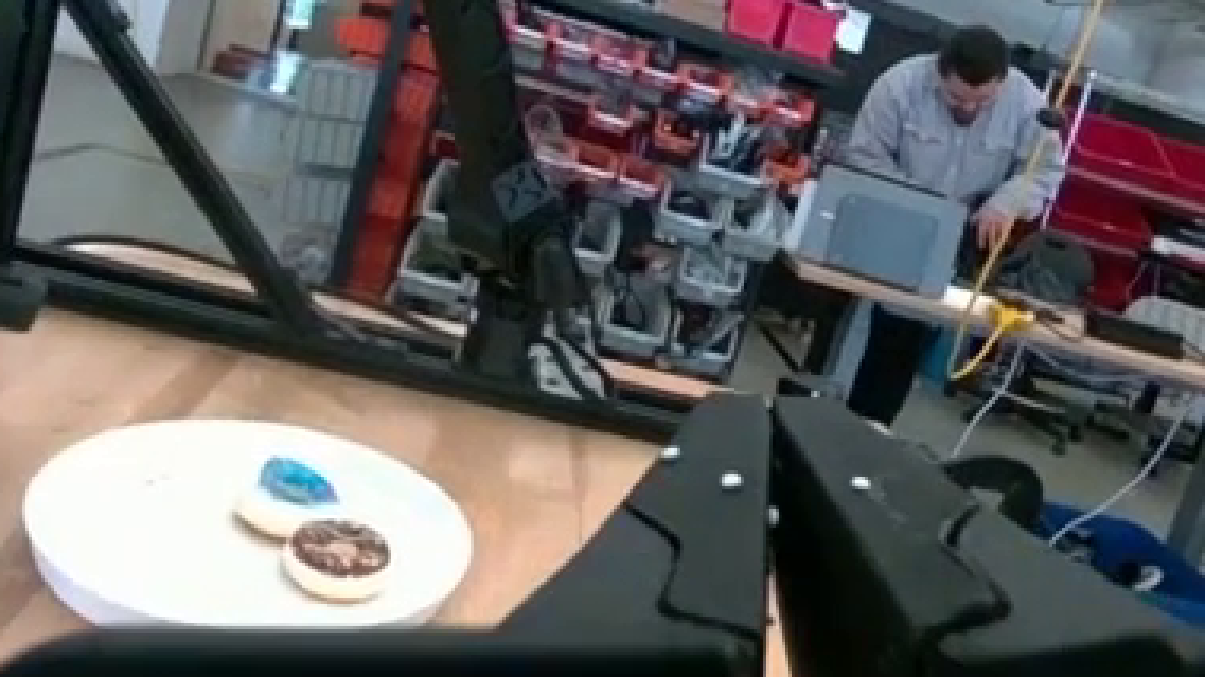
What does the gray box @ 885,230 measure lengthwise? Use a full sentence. The estimated length of the gray box @ 885,230 is 35.2 cm.
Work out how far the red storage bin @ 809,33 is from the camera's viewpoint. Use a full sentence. From the viewpoint of this photo, the red storage bin @ 809,33 is 230.4 cm away.
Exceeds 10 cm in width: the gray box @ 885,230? yes
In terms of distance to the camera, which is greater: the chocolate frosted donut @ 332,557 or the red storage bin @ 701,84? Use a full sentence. Looking at the chocolate frosted donut @ 332,557 and the red storage bin @ 701,84, the one further back is the red storage bin.
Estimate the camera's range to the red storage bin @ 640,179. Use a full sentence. The distance from the camera to the red storage bin @ 640,179 is 229.7 cm.
